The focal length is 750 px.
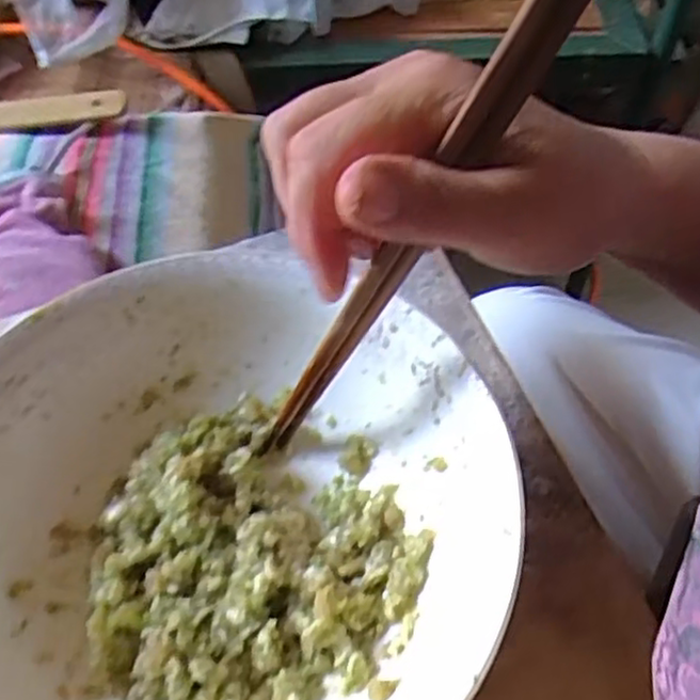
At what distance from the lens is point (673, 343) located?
1.604 ft

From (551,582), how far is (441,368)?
0.10 m

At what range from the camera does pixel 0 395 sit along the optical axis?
0.32m

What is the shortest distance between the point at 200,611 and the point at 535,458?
0.16 metres

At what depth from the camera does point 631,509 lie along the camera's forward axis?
17.15 inches

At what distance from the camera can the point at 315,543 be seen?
1.013 ft

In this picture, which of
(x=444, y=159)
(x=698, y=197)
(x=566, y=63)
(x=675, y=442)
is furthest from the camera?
(x=566, y=63)

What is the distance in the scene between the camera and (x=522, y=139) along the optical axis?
0.22 m

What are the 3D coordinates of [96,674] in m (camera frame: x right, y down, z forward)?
(-0.092, 0.120, 0.279)

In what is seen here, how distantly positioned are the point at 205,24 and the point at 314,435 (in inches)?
21.20

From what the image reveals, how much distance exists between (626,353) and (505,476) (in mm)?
261

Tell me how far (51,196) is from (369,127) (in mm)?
374

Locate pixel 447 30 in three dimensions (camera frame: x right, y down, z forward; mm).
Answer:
(101, -319, 764)

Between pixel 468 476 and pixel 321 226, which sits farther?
pixel 468 476

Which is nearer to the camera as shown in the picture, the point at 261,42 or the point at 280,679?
the point at 280,679

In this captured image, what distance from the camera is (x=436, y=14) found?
2.561ft

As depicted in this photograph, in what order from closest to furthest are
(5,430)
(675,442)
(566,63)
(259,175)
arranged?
(5,430), (675,442), (259,175), (566,63)

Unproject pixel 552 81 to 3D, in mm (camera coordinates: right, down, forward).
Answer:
(208, -271, 759)

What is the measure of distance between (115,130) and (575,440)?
1.335ft

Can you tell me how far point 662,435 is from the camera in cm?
44.8

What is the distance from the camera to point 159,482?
12.22 inches

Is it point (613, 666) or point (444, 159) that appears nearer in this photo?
point (444, 159)

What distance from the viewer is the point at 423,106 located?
0.22 m
